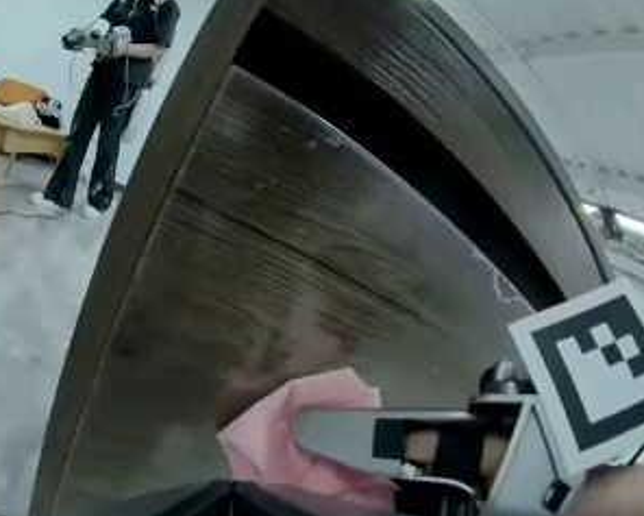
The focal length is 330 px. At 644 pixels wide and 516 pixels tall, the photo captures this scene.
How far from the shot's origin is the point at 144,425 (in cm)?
16.8

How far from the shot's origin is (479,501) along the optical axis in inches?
5.14

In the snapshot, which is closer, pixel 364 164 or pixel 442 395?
pixel 364 164

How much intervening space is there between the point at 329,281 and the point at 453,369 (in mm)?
151

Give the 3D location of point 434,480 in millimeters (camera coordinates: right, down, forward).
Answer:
(58, 99, 136)

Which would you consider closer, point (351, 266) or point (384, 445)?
point (384, 445)

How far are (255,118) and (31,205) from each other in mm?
2107

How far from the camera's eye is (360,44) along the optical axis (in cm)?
15.7

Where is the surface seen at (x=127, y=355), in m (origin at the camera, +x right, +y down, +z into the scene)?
(-0.104, 0.051, 0.150)

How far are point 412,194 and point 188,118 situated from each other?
12.4 cm

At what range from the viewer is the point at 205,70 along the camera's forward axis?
132 mm

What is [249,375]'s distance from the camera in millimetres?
187

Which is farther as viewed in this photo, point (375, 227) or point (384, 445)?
point (375, 227)

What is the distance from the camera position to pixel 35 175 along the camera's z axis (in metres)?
2.003

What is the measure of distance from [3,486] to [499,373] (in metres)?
0.727

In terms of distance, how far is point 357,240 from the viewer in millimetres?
188

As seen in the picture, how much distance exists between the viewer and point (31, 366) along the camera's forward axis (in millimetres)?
581

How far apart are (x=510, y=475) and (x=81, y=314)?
20.7 centimetres

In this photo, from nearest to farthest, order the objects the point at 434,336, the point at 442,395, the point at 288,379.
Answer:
1. the point at 288,379
2. the point at 434,336
3. the point at 442,395

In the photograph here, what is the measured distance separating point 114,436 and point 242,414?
3.45 inches

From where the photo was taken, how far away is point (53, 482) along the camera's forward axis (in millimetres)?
148

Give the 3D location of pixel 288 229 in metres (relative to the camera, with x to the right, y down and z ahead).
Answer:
(-0.017, -0.014, 0.169)

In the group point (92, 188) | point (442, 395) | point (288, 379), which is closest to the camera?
point (288, 379)
